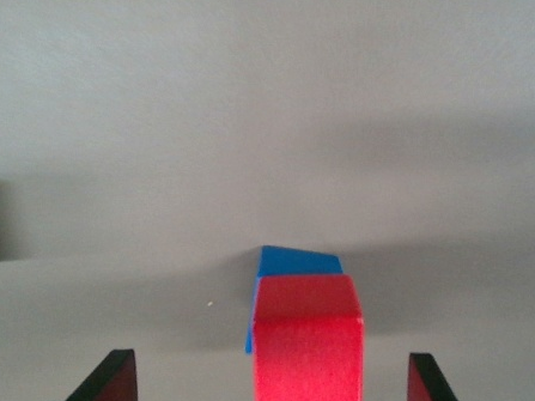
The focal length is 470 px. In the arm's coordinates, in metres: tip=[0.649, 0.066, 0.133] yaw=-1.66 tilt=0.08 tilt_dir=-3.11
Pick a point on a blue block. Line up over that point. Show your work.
Blue block: pixel (297, 262)
Going straight down, the gripper lands at: (282, 307)
Gap right in the picture ≈ 0.007 m
Gap up in the picture ≈ -0.002 m
Picture right, in the arm's axes = (cos(yaw), sin(yaw)) = (cos(-1.66), sin(-1.66)) = (-0.089, -0.996)
Picture up, in the arm's axes = (-sin(yaw), cos(yaw)) = (0.996, -0.089)
Move = gap right × picture right + gap up × picture up = 0.007 × (-0.089, -0.996) + (-0.002) × (0.996, -0.089) = (-0.003, -0.007) m
Goal = tip + move = (0.649, 0.066) + (-0.003, -0.007) = (0.646, 0.059) m
Distance to move = √((-0.003)² + (-0.007)²) = 0.008 m
Lined up already (within 0.02 m)? 0.008 < 0.02, so yes
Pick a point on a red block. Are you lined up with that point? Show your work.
Red block: pixel (308, 362)
Going straight down, the gripper lands at: (282, 307)
Gap right in the picture ≈ 0.012 m
Gap up in the picture ≈ -0.021 m
Picture right, in the arm's axes = (cos(yaw), sin(yaw)) = (cos(-1.66), sin(-1.66)) = (-0.089, -0.996)
Picture up, in the arm's axes = (-sin(yaw), cos(yaw)) = (0.996, -0.089)
Move = gap right × picture right + gap up × picture up = 0.012 × (-0.089, -0.996) + (-0.021) × (0.996, -0.089) = (-0.022, -0.010) m
Goal = tip + move = (0.649, 0.066) + (-0.022, -0.010) = (0.627, 0.056) m
Distance to move = √((-0.022)² + (-0.010)²) = 0.024 m
Lined up (within 0.02 m)? 0.024 ≥ 0.02, so no
